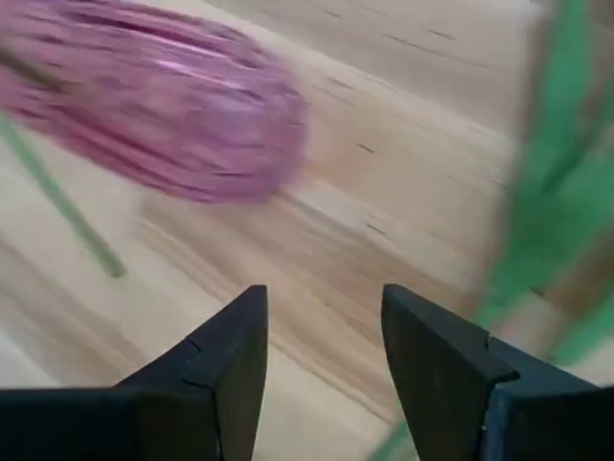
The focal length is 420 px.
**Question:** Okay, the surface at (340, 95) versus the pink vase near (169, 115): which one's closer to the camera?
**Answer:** The surface at (340, 95)

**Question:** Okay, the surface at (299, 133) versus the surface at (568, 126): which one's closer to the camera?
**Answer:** The surface at (568, 126)

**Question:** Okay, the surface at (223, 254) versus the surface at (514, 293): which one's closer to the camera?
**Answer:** The surface at (514, 293)

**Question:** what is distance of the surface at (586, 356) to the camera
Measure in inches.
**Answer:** 6.1 inches

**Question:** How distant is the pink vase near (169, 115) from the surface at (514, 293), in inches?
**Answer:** 6.8 inches

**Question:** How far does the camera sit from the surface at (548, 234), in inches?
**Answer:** 5.8 inches

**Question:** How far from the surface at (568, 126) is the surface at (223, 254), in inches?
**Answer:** 5.9 inches

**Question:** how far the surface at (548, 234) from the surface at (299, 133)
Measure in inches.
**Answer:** 4.1 inches

